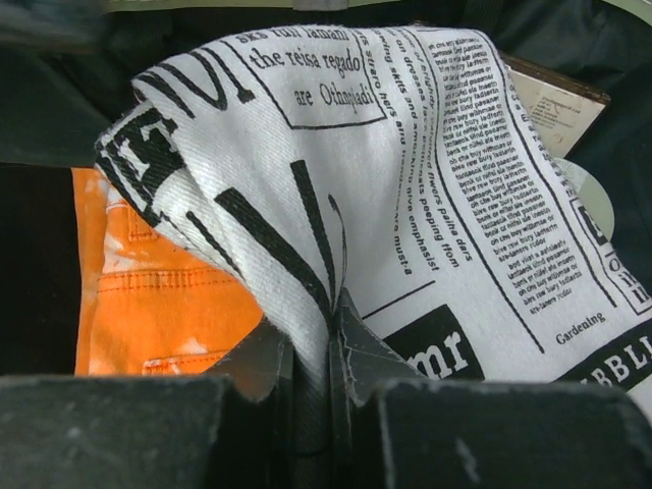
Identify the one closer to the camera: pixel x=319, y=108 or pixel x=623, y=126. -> pixel x=319, y=108
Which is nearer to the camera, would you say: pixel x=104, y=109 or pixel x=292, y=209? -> pixel x=292, y=209
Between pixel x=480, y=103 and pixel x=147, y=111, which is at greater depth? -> pixel x=480, y=103
